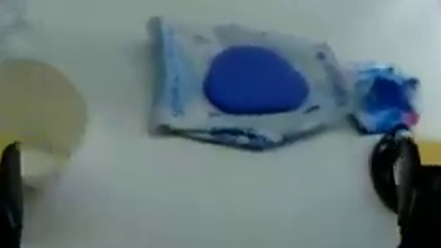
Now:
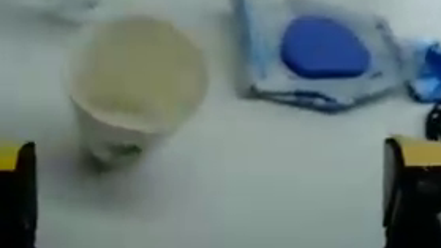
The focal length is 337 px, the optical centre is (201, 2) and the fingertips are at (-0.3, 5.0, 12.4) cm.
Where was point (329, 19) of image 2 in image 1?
[263, 49]
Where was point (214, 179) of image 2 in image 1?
[119, 218]
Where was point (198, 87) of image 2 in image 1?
[77, 131]
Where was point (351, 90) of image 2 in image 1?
[283, 126]
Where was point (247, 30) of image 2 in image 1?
[164, 64]
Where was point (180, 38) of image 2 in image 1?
[62, 81]
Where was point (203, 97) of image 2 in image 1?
[81, 141]
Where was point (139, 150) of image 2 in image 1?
[37, 189]
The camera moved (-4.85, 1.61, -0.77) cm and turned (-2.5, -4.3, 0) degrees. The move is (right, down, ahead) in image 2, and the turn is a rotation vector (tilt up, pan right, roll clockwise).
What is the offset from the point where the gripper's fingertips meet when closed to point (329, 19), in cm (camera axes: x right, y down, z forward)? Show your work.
Match in image 1: (263, 49)
Lens distortion: too large to triangulate
Depth by eye ≈ 34.8 cm
Right of the camera ≈ 13.9 cm
Down from the camera ≈ 1.9 cm
From the fingertips = (right, down, depth) − fingertips = (13.9, 1.9, 34.8) − (-0.3, 5.0, 12.4) = (14.2, -3.1, 22.4) cm
Between the fingers? no
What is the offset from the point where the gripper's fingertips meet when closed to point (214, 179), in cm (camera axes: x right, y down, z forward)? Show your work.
Match in image 1: (119, 218)
Lens distortion: too large to triangulate
Depth by eye ≈ 20.7 cm
Right of the camera ≈ 0.8 cm
Down from the camera ≈ 12.1 cm
From the fingertips = (right, down, depth) − fingertips = (0.8, 12.1, 20.7) − (-0.3, 5.0, 12.4) = (1.1, 7.1, 8.3) cm
Between the fingers? no
